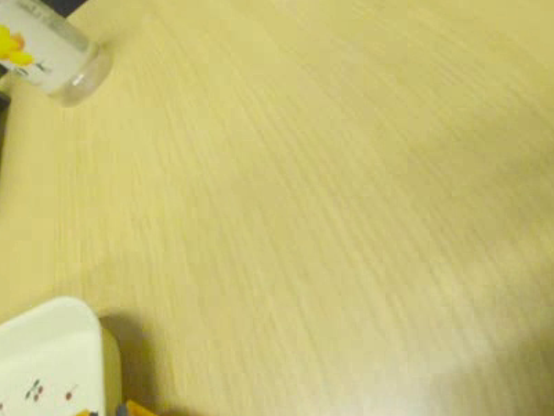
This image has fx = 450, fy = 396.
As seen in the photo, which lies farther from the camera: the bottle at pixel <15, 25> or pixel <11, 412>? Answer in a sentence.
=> Looking at the bottle at pixel <15, 25> and pixel <11, 412>, the one further back is the bottle at pixel <15, 25>.
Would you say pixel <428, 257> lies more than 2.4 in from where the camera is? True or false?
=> True
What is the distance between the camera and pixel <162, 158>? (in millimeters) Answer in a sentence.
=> Pixel <162, 158> lies at roughly 234 mm from the camera.
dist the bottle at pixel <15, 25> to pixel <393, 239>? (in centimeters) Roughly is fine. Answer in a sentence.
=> The bottle at pixel <15, 25> and pixel <393, 239> are 28 cm apart.
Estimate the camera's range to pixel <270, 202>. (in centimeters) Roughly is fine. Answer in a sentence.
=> Pixel <270, 202> appears at a camera distance of 19 cm.
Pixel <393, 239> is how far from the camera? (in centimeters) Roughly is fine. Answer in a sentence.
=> Seen from the camera, pixel <393, 239> lies at a depth of 15 cm.
